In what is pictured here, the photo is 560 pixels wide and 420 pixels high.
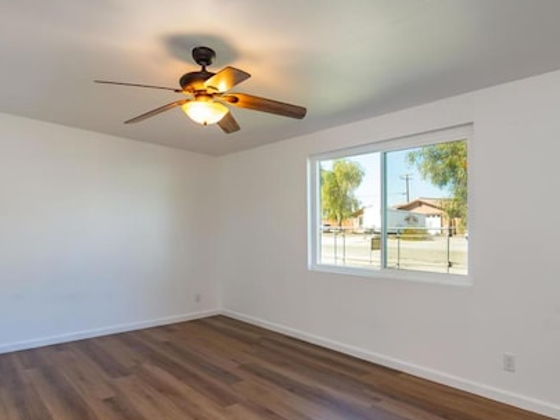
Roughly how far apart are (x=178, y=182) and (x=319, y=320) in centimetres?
273

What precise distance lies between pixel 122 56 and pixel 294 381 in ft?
9.03

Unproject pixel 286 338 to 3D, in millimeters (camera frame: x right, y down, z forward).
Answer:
(81, 1515, 4450)

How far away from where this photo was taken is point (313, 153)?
14.5ft

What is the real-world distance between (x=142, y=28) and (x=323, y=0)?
1026 mm

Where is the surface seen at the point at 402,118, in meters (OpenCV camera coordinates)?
(1.10, -0.80, 3.49)

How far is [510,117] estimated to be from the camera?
110 inches

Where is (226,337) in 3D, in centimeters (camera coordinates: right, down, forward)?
(-62, 152, 453)

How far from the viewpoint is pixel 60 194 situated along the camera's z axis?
451 cm

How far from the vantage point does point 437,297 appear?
3.17 m

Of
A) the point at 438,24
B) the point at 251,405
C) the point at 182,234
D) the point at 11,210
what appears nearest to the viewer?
the point at 438,24

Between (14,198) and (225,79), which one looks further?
(14,198)

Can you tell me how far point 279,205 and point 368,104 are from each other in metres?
1.85

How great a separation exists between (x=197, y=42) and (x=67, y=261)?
3255mm

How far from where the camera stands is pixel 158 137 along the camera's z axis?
491cm

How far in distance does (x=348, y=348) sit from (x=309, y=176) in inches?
76.2

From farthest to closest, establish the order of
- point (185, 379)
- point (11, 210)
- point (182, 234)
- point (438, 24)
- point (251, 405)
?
point (182, 234) → point (11, 210) → point (185, 379) → point (251, 405) → point (438, 24)

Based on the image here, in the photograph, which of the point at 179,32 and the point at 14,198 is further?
the point at 14,198

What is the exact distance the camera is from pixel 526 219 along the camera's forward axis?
2699mm

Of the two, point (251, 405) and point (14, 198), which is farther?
point (14, 198)

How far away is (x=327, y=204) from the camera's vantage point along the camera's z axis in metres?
4.46

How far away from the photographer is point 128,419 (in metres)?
2.61

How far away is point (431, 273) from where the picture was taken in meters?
3.35
